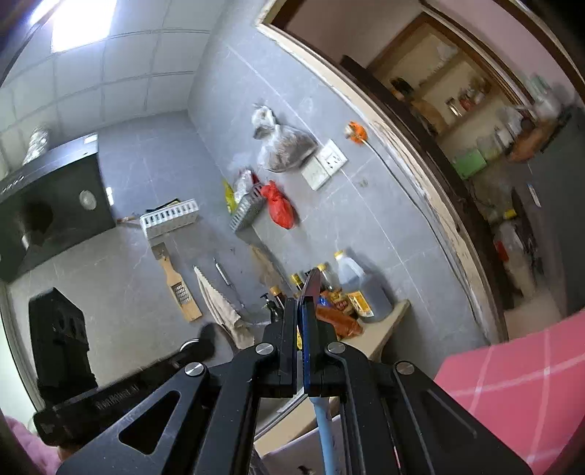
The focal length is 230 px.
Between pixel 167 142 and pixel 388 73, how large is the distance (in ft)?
5.904

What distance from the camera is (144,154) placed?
37.07 inches

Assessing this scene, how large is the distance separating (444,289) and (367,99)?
59.1 cm

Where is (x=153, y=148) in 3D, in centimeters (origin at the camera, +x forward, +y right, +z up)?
(98.3, -77.2, 53.8)

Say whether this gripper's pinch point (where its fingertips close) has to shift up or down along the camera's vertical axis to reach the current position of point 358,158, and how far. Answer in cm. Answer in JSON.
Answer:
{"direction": "up", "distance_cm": 28.8}

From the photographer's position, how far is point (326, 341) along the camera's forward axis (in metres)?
0.088

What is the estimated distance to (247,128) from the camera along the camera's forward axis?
2.850ft

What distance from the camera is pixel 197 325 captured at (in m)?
0.791

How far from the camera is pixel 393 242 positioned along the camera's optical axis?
613 millimetres

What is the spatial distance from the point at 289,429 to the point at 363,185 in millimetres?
647

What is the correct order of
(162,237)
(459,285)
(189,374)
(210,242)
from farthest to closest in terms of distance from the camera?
(210,242), (162,237), (459,285), (189,374)

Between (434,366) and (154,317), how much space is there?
106.6 cm

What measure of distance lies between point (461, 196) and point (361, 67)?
1.047m

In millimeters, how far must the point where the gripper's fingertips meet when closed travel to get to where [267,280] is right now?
898

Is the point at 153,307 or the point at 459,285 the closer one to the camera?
the point at 459,285

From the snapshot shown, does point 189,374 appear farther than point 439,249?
No

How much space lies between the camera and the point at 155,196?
0.902 metres

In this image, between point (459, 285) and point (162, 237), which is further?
point (162, 237)

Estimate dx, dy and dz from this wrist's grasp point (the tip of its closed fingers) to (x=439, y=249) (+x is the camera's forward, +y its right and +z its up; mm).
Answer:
(386, 392, 28)

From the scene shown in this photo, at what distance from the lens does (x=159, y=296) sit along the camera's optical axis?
761 mm

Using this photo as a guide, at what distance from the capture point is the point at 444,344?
570 mm

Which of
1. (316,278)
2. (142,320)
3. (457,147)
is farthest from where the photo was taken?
(457,147)

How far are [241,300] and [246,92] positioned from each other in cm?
90.1

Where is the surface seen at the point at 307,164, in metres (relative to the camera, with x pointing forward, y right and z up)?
(0.719, 0.046, 0.273)

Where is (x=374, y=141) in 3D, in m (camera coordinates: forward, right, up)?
(0.542, 0.223, 0.286)

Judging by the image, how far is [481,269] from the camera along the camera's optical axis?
467 millimetres

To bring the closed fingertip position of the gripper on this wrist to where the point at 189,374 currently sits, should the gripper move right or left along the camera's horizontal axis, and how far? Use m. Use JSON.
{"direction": "left", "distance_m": 0.037}
